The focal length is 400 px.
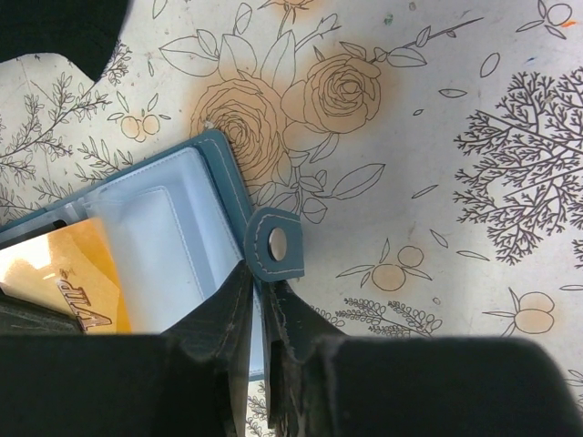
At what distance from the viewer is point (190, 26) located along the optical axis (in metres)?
0.144

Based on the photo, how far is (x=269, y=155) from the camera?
0.482 feet

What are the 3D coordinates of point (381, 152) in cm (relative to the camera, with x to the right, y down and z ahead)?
(3.0, -2.2, 13.7)

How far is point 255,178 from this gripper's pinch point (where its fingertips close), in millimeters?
35

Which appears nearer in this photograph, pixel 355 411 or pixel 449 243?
pixel 355 411

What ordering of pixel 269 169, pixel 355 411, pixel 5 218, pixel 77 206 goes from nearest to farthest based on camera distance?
pixel 355 411, pixel 269 169, pixel 77 206, pixel 5 218

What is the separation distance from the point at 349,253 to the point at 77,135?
0.421ft

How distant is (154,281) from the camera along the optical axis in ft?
0.531

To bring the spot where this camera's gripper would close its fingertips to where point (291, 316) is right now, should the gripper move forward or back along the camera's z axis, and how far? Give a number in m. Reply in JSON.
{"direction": "back", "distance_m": 0.057}

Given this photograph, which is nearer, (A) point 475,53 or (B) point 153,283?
(A) point 475,53

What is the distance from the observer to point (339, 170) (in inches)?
5.57

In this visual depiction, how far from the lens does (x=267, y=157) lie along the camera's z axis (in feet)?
0.484

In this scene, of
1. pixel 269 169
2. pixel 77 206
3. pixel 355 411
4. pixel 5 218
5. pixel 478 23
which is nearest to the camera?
pixel 355 411

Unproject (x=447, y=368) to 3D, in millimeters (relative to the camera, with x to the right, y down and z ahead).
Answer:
(13, 12, 33)

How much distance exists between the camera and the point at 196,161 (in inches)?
5.74

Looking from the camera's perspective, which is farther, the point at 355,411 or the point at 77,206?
the point at 77,206

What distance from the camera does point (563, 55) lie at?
0.118 metres

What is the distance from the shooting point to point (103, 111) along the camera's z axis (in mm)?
162

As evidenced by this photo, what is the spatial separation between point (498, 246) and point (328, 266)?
0.187 feet

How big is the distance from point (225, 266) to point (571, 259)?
0.116 meters

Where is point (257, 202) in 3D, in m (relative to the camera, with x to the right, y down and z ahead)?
(-0.014, -0.006, 0.152)

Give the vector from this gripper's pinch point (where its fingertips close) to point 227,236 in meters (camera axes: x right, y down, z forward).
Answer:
(-0.011, -0.013, 0.001)

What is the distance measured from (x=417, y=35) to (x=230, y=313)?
10.2 cm

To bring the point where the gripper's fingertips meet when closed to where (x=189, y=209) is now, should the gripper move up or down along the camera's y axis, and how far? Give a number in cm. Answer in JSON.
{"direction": "up", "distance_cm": 2.3}

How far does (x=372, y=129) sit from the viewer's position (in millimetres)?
136

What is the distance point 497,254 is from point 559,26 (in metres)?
0.068

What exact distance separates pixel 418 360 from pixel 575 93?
12.1cm
